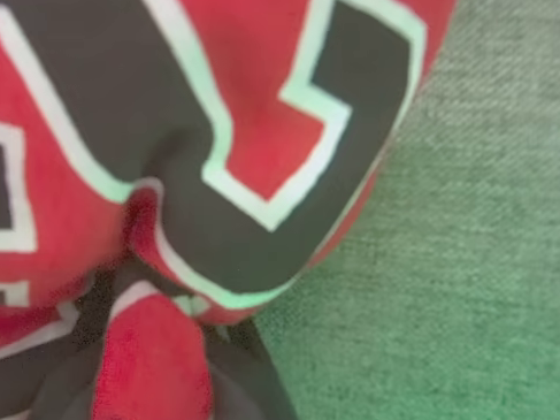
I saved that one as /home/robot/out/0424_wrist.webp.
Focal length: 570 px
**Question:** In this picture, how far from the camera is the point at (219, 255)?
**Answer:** about 6.4 centimetres

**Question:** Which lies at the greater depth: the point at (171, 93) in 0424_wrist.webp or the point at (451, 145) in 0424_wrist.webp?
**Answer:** the point at (451, 145) in 0424_wrist.webp

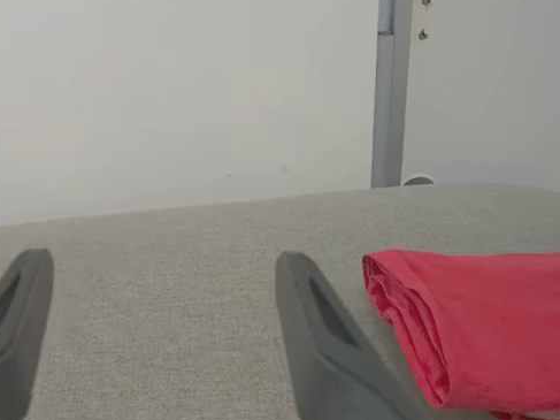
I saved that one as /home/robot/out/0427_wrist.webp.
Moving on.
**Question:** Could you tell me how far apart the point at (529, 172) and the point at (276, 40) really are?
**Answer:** about 38.1 centimetres

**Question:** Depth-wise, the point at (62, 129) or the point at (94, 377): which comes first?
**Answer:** the point at (94, 377)

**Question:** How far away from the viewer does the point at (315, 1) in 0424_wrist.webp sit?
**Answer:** about 5.7 centimetres

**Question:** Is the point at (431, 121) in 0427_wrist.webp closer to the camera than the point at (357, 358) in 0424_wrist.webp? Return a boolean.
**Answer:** false

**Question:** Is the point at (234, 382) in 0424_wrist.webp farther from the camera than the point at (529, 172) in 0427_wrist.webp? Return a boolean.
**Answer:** false

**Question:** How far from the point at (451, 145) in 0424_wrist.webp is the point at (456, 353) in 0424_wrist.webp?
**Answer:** about 3.0 centimetres

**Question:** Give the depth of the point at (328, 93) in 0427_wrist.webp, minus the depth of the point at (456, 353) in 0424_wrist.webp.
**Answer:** 56.6 centimetres

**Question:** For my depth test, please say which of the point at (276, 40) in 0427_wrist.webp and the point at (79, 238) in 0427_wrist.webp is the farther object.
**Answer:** the point at (276, 40) in 0427_wrist.webp

